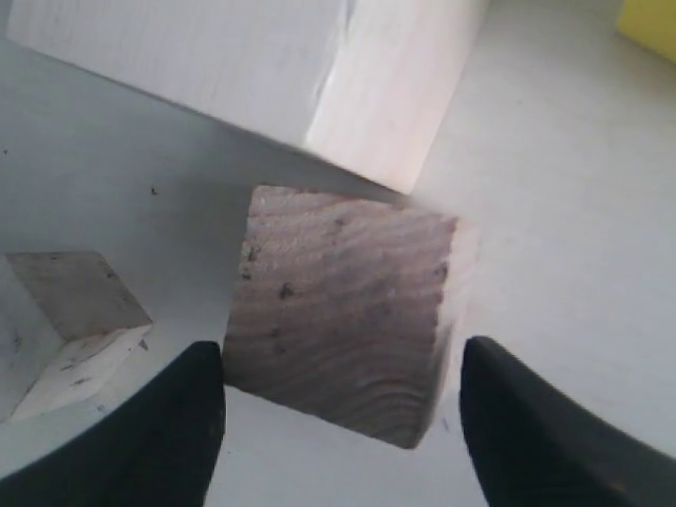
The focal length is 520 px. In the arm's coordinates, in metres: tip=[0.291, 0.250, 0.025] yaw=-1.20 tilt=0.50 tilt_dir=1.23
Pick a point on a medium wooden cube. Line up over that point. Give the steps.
Medium wooden cube: pixel (343, 318)
Going straight down, the gripper lands at: (342, 378)
Offset right in the picture ≈ 0.003 m
Offset up in the picture ≈ 0.016 m
Picture right, in the arm's axes = (cos(yaw), sin(yaw)) = (cos(-1.20), sin(-1.20)) = (0.362, -0.932)
Picture up, in the arm's axes = (-sin(yaw), cos(yaw)) = (0.932, 0.362)
Move = offset right × picture right + offset up × picture up = 0.003 × (0.362, -0.932) + 0.016 × (0.932, 0.362) = (0.016, 0.003) m
Goal = tip + move = (0.291, 0.250) + (0.016, 0.003) = (0.307, 0.253) m
Distance to move = √(0.016² + 0.003²) = 0.016 m
Lined up before the move (within 0.02 m)? 0.016 < 0.02, so yes
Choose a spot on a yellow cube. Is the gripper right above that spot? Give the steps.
Yellow cube: pixel (650, 25)
Going straight down, the gripper lands at: (342, 378)
Offset right in the picture ≈ 0.064 m
Offset up in the picture ≈ 0.085 m
Picture right, in the arm's axes = (cos(yaw), sin(yaw)) = (cos(-1.20), sin(-1.20)) = (0.362, -0.932)
Picture up, in the arm's axes = (-sin(yaw), cos(yaw)) = (0.932, 0.362)
Move = offset right × picture right + offset up × picture up = 0.064 × (0.362, -0.932) + 0.085 × (0.932, 0.362) = (0.102, -0.029) m
Goal = tip + move = (0.291, 0.250) + (0.102, -0.029) = (0.393, 0.221) m
Distance to move = √(0.102² + (-0.029)²) = 0.106 m
Lined up (within 0.02 m)? 0.106 ≥ 0.02, so no
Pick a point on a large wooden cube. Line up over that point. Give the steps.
Large wooden cube: pixel (265, 74)
Going straight down, the gripper lands at: (342, 378)
Offset right in the picture ≈ -0.003 m
Offset up in the picture ≈ 0.061 m
Picture right, in the arm's axes = (cos(yaw), sin(yaw)) = (cos(-1.20), sin(-1.20)) = (0.362, -0.932)
Picture up, in the arm's axes = (-sin(yaw), cos(yaw)) = (0.932, 0.362)
Move = offset right × picture right + offset up × picture up = -0.003 × (0.362, -0.932) + 0.061 × (0.932, 0.362) = (0.056, 0.025) m
Goal = tip + move = (0.291, 0.250) + (0.056, 0.025) = (0.347, 0.275) m
Distance to move = √(0.056² + 0.025²) = 0.061 m
Lined up before the move (within 0.02 m)? 0.061 ≥ 0.02, so no
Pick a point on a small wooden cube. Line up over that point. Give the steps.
Small wooden cube: pixel (69, 322)
Going straight down, the gripper lands at: (342, 378)
Offset right in the picture ≈ -0.095 m
Offset up in the picture ≈ 0.001 m
Picture right, in the arm's axes = (cos(yaw), sin(yaw)) = (cos(-1.20), sin(-1.20)) = (0.362, -0.932)
Picture up, in the arm's axes = (-sin(yaw), cos(yaw)) = (0.932, 0.362)
Move = offset right × picture right + offset up × picture up = -0.095 × (0.362, -0.932) + 0.001 × (0.932, 0.362) = (-0.033, 0.089) m
Goal = tip + move = (0.291, 0.250) + (-0.033, 0.089) = (0.258, 0.339) m
Distance to move = √((-0.033)² + 0.089²) = 0.095 m
Lined up before the move (within 0.02 m)? 0.095 ≥ 0.02, so no
